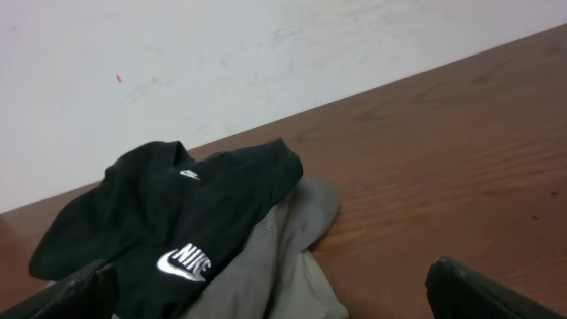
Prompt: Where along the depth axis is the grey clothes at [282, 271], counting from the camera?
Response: 275 millimeters

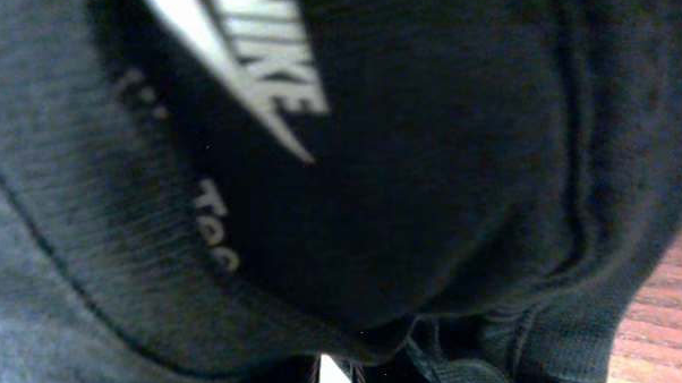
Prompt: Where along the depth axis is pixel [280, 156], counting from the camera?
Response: 60 millimeters

